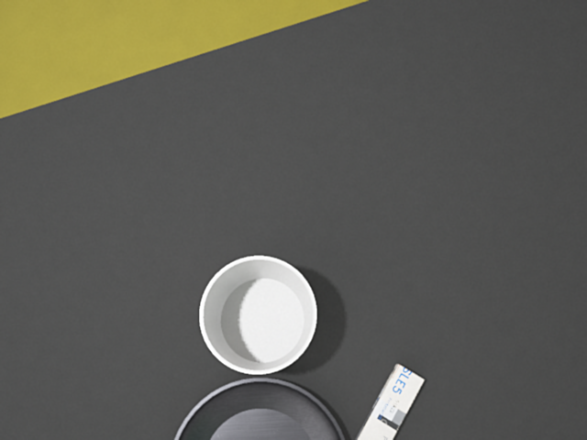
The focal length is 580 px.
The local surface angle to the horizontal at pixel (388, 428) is 0 deg.
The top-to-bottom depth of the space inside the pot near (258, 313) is 83 mm.
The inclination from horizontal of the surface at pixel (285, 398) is 25 deg.
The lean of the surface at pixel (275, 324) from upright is 90 deg.
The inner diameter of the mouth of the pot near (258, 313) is 97 mm.
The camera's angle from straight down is 13 deg.
